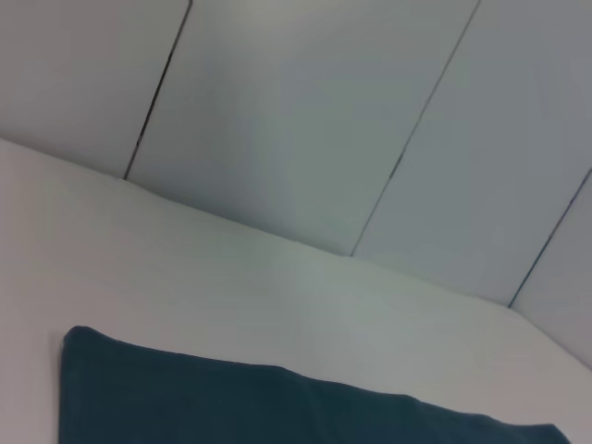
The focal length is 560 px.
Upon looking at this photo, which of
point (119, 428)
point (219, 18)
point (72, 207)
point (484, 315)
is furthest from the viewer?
point (484, 315)

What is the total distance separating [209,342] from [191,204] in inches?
15.02

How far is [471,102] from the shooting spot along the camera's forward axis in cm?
90.6

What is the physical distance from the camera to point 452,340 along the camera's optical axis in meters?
0.77

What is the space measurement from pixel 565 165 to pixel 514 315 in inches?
11.20

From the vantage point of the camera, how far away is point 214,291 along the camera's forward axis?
58.0 centimetres

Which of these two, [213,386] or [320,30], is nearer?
[213,386]

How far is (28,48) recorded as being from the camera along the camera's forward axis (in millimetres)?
708

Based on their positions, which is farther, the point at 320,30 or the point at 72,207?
the point at 320,30

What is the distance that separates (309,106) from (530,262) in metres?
0.54

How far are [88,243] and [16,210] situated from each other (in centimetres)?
7.6

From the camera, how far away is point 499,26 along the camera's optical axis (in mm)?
873

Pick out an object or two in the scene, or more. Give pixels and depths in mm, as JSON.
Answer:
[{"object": "panelled wall", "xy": [324, 120], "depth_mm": 848}]

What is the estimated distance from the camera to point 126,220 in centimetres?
65.5

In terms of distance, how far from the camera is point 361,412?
48.0 cm

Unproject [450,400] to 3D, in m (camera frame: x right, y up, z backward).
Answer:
(0.166, -0.181, -0.589)

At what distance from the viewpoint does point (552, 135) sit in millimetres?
975

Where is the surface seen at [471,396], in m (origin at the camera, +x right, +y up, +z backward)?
(0.199, -0.187, -0.624)
